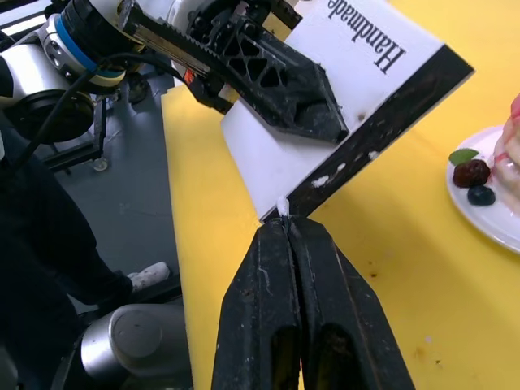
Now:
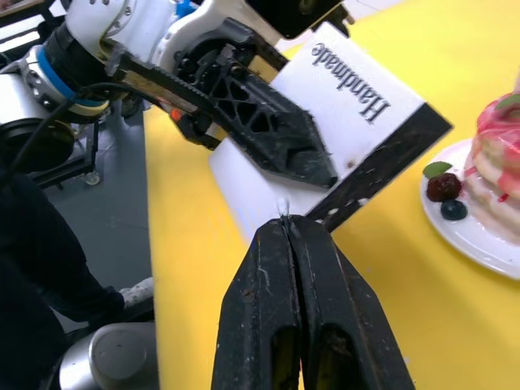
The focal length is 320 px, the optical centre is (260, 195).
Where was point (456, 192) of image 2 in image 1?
[484, 179]
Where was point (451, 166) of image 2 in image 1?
[479, 152]
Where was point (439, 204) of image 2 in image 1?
[466, 190]
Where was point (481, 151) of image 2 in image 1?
[514, 137]
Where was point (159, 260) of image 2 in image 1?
[182, 241]
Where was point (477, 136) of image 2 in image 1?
[510, 121]
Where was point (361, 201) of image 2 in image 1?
moved
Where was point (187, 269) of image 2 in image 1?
[211, 250]
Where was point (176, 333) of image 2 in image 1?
[202, 311]
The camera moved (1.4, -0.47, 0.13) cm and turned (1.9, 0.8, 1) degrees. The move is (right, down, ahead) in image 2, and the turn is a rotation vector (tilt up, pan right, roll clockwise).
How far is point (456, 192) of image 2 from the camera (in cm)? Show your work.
Same point in image 1: (484, 179)
Lens distortion: small
With the camera's turn undone = (484, 179) rotated by (-1.9, -0.8, -1) degrees = (477, 186)
Shift in x = 477 - 456 = 21 px
Pixels from centre = 477 - 260 = 217 px
Depth = (focal length · move right - pixels from centre · move ahead) / shift = (320 · 1.4 - 217 · 0.13) / 21 = (448 - 28.21) / 21 = 419.79 / 21 = 20.0 cm
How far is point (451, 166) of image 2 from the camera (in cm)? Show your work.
Same point in image 1: (479, 152)
Lens distortion: small
With the camera's turn undone = (479, 152) rotated by (-1.9, -0.8, -1) degrees = (471, 159)
Shift in x = 471 - 451 = 20 px
Pixels from centre = 471 - 260 = 211 px
Depth = (focal length · move right - pixels from centre · move ahead) / shift = (320 · 1.4 - 211 · 0.13) / 20 = (448 - 27.43) / 20 = 420.57 / 20 = 21.0 cm
